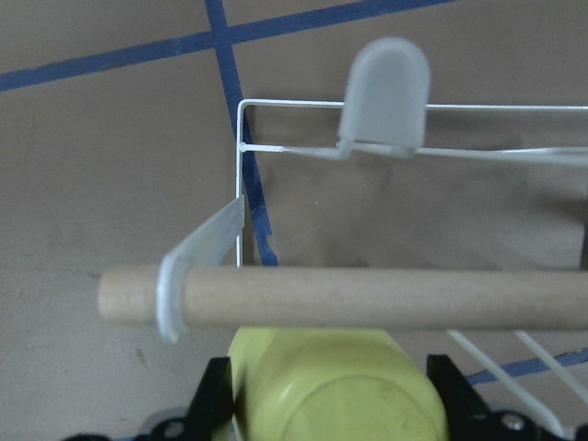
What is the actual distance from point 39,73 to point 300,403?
247 millimetres

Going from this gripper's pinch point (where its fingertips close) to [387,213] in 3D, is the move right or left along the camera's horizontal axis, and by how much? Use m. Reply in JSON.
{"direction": "right", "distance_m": 0.045}

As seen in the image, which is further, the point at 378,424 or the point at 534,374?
the point at 534,374

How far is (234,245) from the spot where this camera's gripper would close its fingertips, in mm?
122

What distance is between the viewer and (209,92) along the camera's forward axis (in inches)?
10.01

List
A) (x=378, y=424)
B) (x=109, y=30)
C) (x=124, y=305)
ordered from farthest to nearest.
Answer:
1. (x=109, y=30)
2. (x=378, y=424)
3. (x=124, y=305)

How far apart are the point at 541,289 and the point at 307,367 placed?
6.1cm

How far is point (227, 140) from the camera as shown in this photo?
0.258m

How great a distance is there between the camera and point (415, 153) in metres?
0.253

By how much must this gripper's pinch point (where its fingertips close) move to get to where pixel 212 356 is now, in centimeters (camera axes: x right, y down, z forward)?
(-6.5, 3.0, 11.5)

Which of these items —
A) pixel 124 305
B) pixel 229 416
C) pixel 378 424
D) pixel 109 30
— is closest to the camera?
pixel 124 305

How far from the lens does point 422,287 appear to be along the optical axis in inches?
3.56

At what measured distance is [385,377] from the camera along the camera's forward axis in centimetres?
11.3

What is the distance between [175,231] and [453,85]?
0.190 meters

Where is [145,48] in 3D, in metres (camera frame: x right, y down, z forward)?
(-0.088, -0.101, 0.250)

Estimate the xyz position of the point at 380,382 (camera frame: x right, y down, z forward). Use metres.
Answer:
(0.022, 0.043, 0.113)

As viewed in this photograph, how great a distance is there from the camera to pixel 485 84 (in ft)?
0.838

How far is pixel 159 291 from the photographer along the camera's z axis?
0.287 feet

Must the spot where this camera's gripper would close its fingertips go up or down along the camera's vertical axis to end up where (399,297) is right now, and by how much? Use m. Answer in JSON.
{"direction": "up", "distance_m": 0.042}

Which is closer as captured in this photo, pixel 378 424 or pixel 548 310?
pixel 548 310

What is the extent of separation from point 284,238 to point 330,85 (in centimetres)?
9.6

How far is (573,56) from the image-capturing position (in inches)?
10.01

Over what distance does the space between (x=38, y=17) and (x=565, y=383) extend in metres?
0.400

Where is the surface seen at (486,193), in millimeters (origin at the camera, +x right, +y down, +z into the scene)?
(118, -17, 264)

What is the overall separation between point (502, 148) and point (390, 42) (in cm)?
9.3

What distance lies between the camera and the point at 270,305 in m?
0.089

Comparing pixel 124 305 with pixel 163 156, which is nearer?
pixel 124 305
